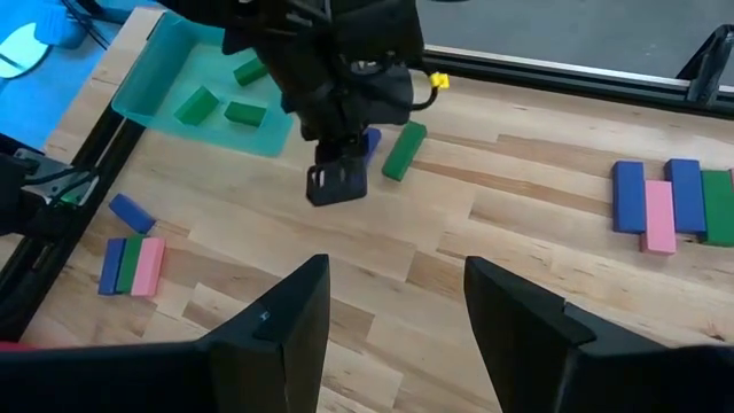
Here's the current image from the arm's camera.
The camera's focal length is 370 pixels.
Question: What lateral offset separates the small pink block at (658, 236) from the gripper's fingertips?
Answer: It's 265 millimeters right.

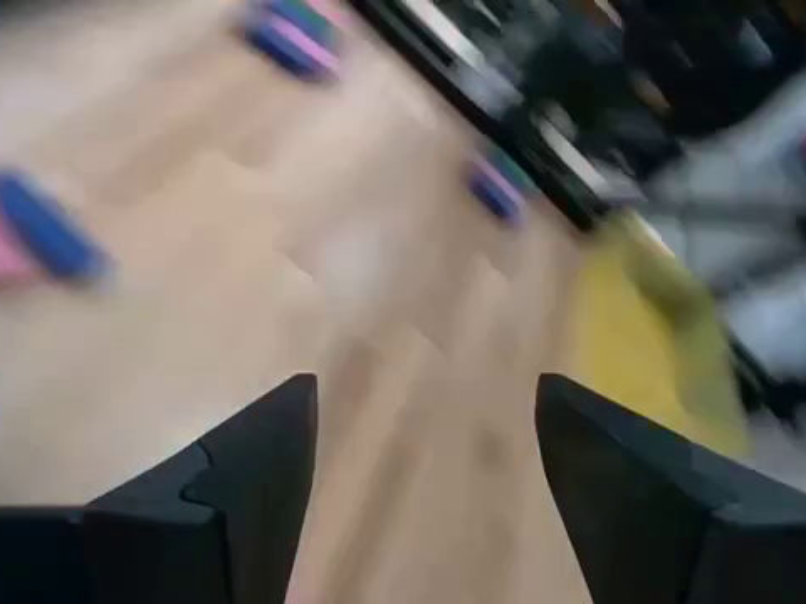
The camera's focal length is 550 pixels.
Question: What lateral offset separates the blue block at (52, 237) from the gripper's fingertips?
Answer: It's 195 millimeters left.

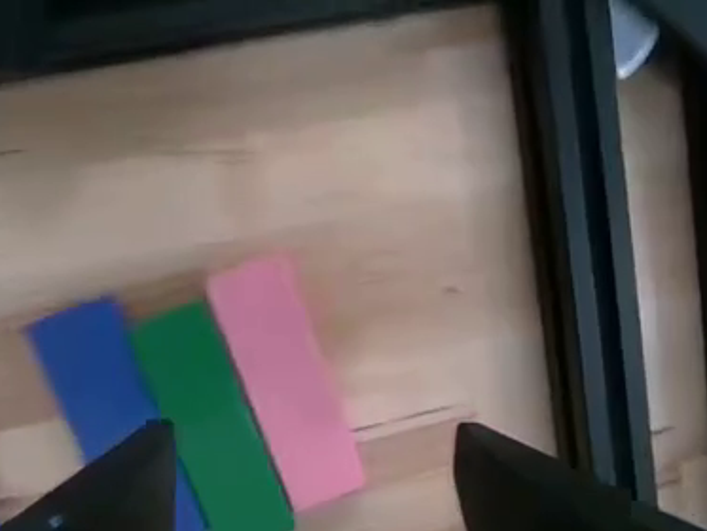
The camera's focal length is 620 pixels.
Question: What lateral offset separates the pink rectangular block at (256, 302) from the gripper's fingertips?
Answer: It's 17 millimeters left.

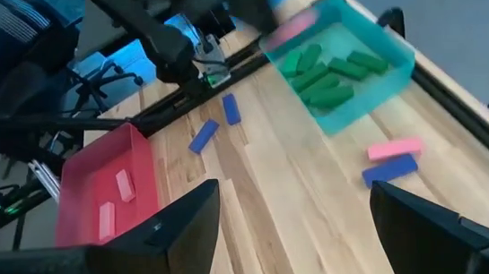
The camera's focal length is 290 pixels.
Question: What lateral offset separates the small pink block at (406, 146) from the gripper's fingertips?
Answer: It's 181 millimeters right.

